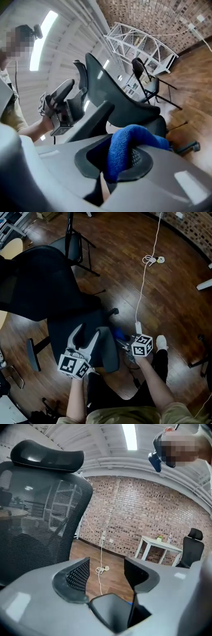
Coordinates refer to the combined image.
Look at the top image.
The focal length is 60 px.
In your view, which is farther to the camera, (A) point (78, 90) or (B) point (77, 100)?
(A) point (78, 90)

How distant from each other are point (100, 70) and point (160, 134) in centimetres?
41.2

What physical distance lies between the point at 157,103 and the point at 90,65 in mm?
1237

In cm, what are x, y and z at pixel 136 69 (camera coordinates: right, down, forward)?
(30.1, -37.2, 52.4)

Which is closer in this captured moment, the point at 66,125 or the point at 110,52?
the point at 66,125

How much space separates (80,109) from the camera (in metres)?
0.222

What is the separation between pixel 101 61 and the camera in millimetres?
3367

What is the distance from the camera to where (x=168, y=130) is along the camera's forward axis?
1.493 feet

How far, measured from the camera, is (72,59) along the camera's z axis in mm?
1915

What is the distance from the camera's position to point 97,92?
481 mm

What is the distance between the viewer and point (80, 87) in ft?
2.149

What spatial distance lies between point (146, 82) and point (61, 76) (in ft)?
10.355

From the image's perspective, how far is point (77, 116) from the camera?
21.8 cm

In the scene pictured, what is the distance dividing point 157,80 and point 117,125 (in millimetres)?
724

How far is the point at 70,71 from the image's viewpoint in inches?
87.82

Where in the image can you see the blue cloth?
[126, 150]

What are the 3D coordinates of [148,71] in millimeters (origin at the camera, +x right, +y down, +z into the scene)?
(1499, -1265, 1758)

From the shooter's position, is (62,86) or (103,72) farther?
(103,72)
